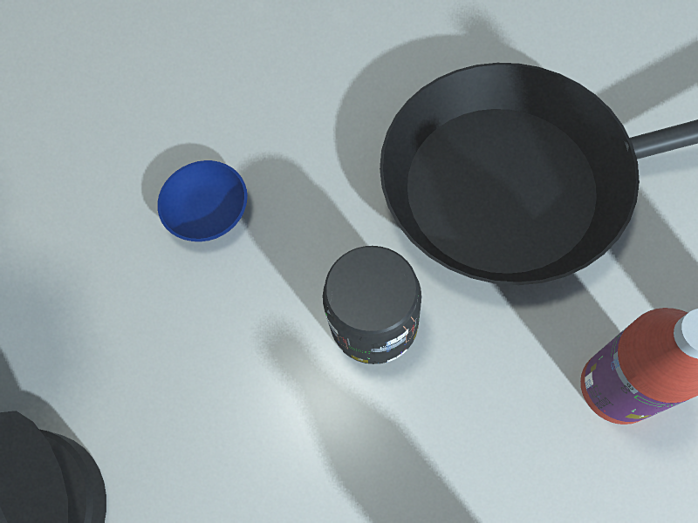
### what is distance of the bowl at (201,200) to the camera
67.0 centimetres, roughly.

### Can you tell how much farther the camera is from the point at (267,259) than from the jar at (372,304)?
It's 12.5 centimetres farther away.

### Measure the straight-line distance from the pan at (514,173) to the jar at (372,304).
approx 23.7 centimetres

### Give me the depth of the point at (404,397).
I'd say 58.6 centimetres.

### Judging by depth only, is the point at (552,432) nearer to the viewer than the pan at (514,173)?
yes

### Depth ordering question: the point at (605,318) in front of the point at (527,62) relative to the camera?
yes

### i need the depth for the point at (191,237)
That's 64.3 centimetres.

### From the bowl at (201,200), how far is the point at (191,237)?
Straight line: 4.7 centimetres.

